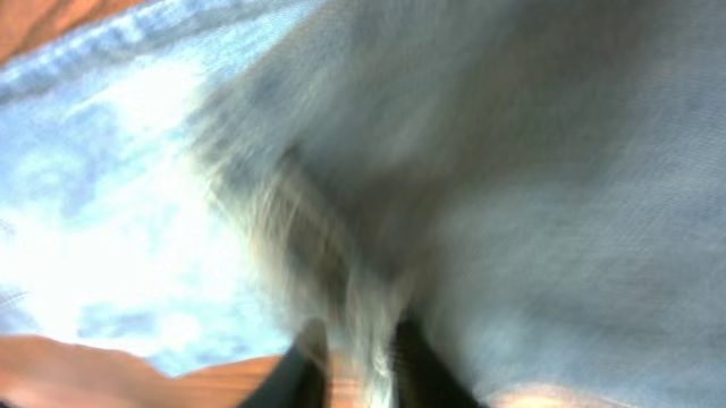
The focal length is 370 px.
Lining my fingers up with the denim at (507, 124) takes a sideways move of 5.4 cm to the right.
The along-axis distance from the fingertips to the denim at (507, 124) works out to 6.3 cm.
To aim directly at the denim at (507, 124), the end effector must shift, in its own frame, up.
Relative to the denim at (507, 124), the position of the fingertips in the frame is lower.
